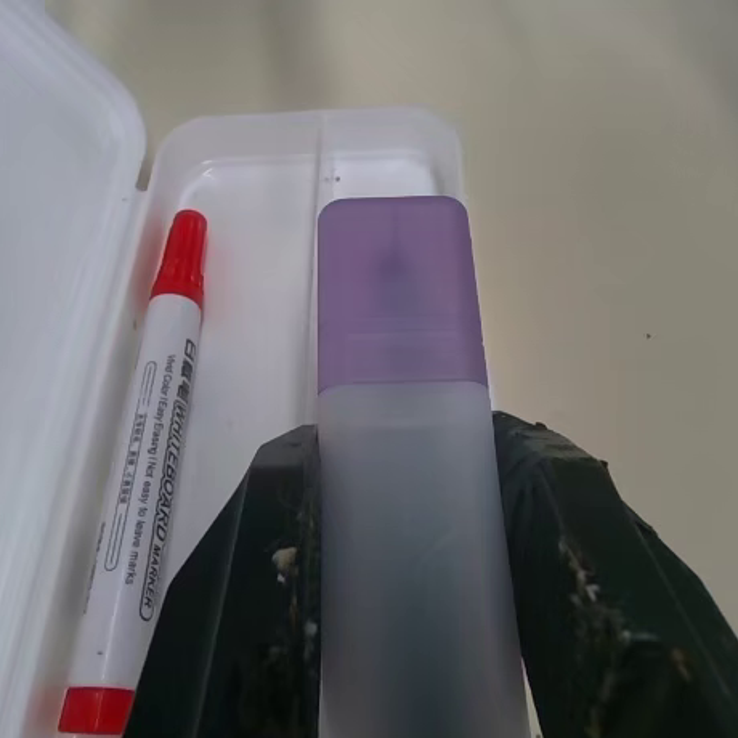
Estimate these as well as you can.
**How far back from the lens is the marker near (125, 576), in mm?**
about 128mm

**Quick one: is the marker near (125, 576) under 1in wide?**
yes

